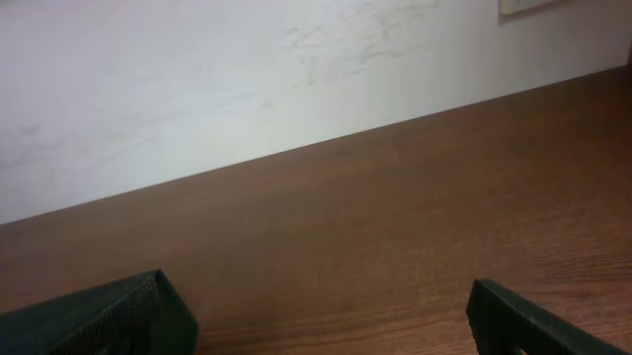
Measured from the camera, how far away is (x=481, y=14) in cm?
52.5

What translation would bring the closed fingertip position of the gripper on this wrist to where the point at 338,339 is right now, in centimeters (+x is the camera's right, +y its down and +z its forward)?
(2.1, 10.1, 17.0)

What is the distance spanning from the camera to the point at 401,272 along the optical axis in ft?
1.008

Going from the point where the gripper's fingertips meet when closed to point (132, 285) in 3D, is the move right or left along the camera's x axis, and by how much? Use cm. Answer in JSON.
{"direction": "left", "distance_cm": 4.7}

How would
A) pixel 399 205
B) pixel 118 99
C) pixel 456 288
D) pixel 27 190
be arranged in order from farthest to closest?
1. pixel 27 190
2. pixel 118 99
3. pixel 399 205
4. pixel 456 288

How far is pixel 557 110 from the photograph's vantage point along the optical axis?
0.493 metres

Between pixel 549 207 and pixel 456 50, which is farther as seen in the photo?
pixel 456 50

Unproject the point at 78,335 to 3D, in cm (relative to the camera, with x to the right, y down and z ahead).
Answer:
(-4.7, 3.2, 6.4)

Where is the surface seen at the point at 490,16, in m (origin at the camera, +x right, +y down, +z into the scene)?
(0.294, -0.266, 0.526)

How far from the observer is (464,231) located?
331mm

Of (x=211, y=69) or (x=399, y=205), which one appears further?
(x=211, y=69)

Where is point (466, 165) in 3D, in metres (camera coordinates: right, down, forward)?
(0.208, -0.015, 0.432)

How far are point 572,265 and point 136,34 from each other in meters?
0.656

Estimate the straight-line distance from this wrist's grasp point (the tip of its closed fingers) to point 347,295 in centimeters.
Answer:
22.3

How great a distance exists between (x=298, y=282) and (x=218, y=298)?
0.089 metres

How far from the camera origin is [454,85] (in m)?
0.583

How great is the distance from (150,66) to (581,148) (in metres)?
0.659

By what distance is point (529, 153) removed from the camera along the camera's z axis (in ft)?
1.374

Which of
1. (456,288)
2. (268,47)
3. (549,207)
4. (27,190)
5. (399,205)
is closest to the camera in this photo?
(456,288)

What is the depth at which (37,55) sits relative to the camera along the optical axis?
54.4 centimetres

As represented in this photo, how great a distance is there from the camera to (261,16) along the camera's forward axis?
522 mm

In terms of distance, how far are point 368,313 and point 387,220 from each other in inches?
4.96

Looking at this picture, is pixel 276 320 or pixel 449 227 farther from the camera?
pixel 449 227

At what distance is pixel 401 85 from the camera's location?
0.581 m

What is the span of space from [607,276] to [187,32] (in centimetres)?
61.4

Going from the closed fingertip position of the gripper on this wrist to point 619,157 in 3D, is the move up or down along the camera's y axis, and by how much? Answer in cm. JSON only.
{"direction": "up", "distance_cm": 5.7}

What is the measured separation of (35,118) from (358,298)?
675 mm
